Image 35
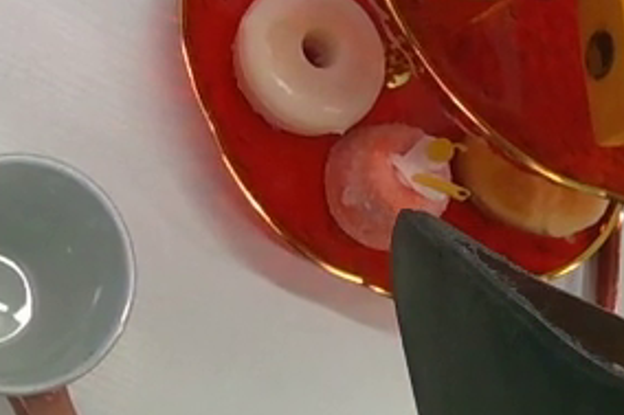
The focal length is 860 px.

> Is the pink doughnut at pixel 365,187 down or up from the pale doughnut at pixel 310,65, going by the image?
down
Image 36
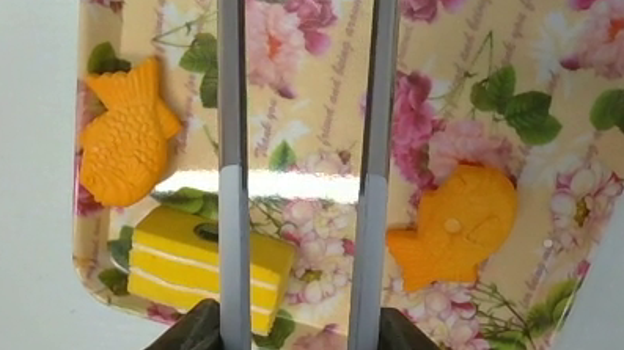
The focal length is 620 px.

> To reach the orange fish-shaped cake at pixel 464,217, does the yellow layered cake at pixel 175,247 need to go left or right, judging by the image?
right
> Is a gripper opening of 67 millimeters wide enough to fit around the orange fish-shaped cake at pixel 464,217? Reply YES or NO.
YES
